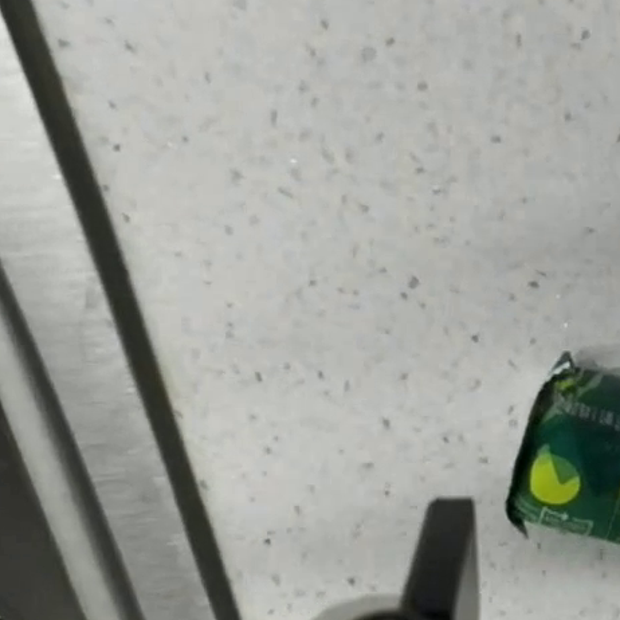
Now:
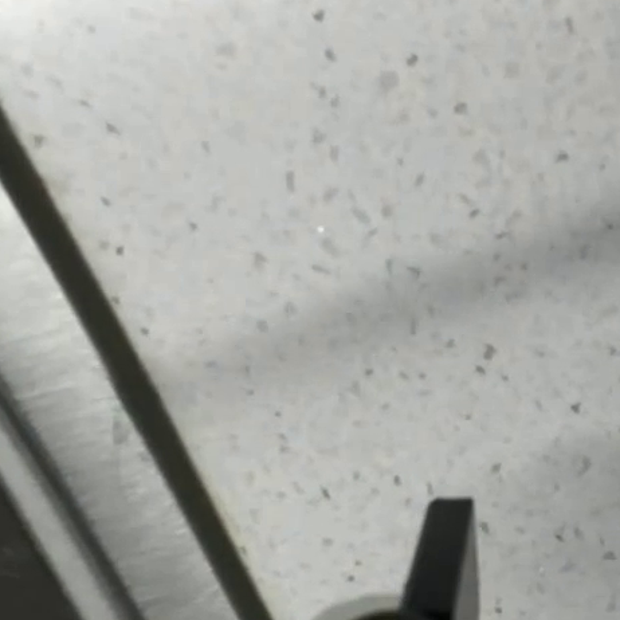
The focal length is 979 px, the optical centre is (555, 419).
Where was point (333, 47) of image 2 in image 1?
[328, 18]
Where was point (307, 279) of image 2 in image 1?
[273, 199]
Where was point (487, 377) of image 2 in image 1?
[408, 303]
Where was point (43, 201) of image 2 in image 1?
[57, 95]
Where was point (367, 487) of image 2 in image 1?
[294, 377]
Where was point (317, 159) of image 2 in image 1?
[299, 104]
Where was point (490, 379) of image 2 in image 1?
[410, 304]
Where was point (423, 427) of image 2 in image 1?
[350, 334]
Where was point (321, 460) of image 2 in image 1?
[260, 349]
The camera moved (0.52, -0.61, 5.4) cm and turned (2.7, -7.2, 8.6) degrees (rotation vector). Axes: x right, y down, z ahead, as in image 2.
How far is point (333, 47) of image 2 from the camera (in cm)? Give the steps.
Same point in image 1: (328, 18)
Lens distortion: small
Without the rotation = (328, 18) rotated by (-2.7, 7.2, -8.6) degrees = (406, 107)
Shift in x = 406 - 333 = 73 px
Pixels from centre = 406 - 555 = -149 px
Depth = (focal length * move right - pixels from centre * move ahead) / shift = (979 * 0.52 - (-149) * 5.4) / 73 = (509.08 - (-804.6)) / 73 = 1313.68 / 73 = 18.0 cm
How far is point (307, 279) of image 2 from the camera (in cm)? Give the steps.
Same point in image 1: (273, 199)
Lens distortion: small
Without the rotation = (273, 199) rotated by (-2.7, 7.2, -8.6) degrees = (379, 286)
Shift in x = 379 - 307 = 72 px
Pixels from centre = 379 - 555 = -176 px
Depth = (focal length * move right - pixels from centre * move ahead) / shift = (979 * 0.52 - (-176) * 5.4) / 72 = (509.08 - (-950.4)) / 72 = 1459.48 / 72 = 20.3 cm
